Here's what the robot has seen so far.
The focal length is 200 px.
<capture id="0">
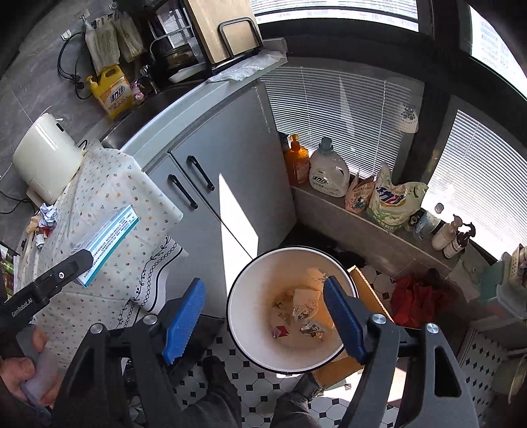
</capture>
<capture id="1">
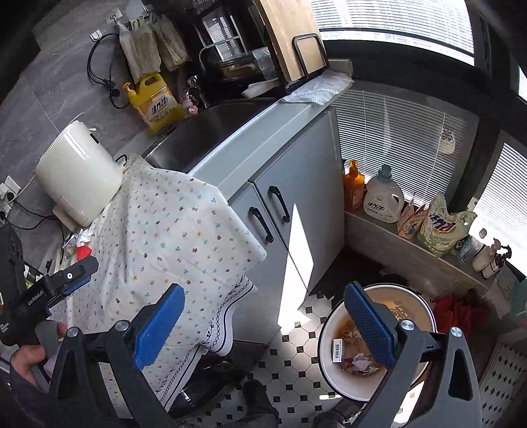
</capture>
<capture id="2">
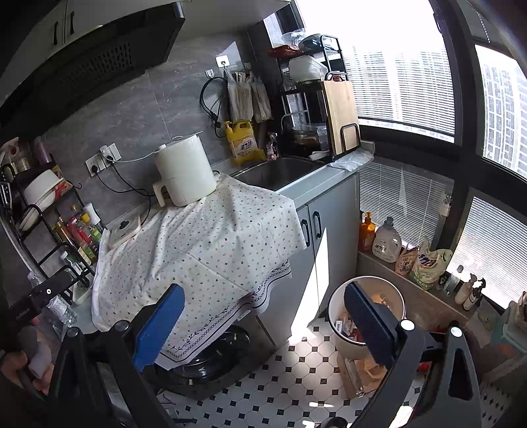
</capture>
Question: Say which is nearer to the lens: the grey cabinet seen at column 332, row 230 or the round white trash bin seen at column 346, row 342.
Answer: the round white trash bin

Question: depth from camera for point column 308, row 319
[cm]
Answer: around 107.5 cm

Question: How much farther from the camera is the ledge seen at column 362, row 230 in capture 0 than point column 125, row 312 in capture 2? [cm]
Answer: 35.6 cm

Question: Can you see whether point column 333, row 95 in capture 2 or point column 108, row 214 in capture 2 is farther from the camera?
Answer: point column 108, row 214 in capture 2

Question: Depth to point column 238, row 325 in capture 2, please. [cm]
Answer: around 74.0 cm

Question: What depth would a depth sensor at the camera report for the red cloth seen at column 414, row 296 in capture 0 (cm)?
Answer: around 63.9 cm

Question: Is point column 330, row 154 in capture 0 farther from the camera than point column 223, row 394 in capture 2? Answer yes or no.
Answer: no

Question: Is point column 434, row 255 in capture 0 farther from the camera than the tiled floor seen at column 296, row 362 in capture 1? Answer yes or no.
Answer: no

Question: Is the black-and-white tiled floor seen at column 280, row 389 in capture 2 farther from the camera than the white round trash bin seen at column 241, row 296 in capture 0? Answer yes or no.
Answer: yes

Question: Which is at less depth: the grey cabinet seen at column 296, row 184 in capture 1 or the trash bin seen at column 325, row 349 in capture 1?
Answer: the trash bin

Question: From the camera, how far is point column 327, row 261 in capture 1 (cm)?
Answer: around 93.7 cm

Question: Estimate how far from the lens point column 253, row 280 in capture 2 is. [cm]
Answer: around 60.5 cm

